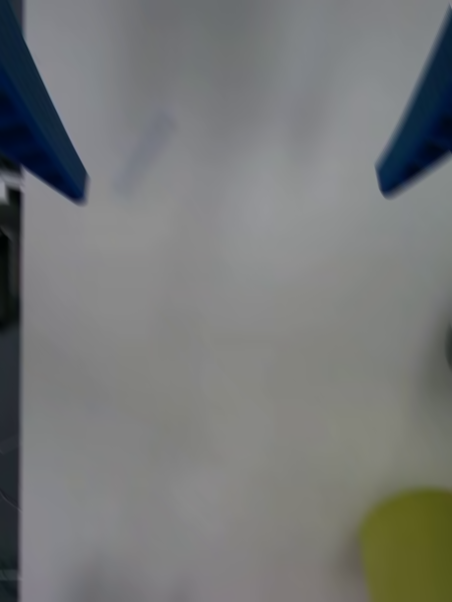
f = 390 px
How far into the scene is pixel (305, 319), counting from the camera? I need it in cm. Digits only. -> 38.2
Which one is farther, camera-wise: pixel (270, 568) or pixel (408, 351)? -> pixel (270, 568)
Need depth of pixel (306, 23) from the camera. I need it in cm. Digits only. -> 29.7
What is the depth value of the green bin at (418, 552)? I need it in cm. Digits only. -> 38.4
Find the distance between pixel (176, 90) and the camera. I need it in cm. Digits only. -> 31.9
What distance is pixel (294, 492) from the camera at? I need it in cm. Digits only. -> 45.8
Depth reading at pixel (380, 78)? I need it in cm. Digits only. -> 30.6
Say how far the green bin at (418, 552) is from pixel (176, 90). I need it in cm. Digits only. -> 49.1
